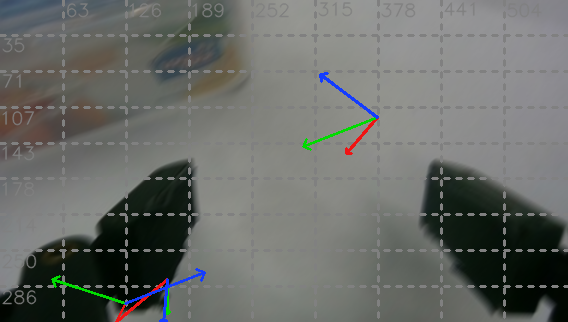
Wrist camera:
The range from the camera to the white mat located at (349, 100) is 0.148 m.
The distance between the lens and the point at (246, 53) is 0.164 m.
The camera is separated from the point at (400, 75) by 0.153 m.
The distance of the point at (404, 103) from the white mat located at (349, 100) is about 0.028 m.
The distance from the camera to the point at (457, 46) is 0.159 m.
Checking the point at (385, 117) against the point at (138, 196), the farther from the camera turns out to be the point at (385, 117).
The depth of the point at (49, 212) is 0.133 m.
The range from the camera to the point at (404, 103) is 0.146 m.
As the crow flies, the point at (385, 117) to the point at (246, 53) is 0.084 m.
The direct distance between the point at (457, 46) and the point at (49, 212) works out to 0.223 m.
